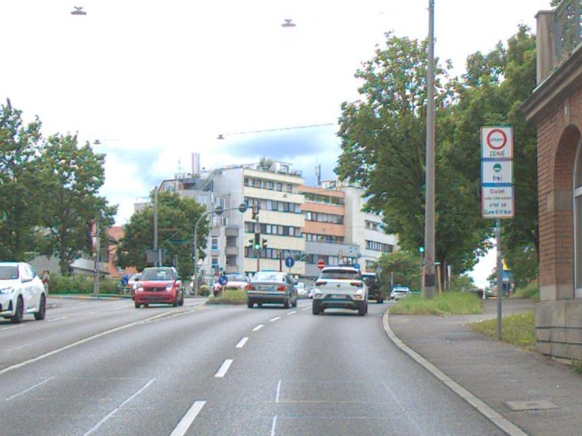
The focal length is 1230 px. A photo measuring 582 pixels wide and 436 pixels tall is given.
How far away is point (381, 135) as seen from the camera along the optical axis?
5567 cm

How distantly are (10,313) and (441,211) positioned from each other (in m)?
24.9

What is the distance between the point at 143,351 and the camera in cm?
2116

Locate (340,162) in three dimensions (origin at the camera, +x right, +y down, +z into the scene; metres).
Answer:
(2.28, -2.42, 56.56)

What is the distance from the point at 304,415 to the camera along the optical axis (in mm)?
12605

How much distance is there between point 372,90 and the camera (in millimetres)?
53697

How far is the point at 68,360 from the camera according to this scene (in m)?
19.4

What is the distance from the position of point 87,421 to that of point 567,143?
948 cm

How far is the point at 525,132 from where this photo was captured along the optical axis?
81.6 feet

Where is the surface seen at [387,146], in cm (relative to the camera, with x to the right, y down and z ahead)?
(425, -301, 5436)

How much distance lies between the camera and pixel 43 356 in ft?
66.1

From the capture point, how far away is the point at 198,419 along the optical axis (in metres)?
12.2

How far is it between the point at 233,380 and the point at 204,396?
210cm

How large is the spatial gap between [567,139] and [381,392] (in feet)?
18.5

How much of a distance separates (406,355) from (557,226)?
372 cm

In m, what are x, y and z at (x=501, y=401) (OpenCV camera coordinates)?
(2.32, 1.93, 13.50)

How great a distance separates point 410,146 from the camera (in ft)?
181

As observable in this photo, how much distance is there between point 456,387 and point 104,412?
182 inches
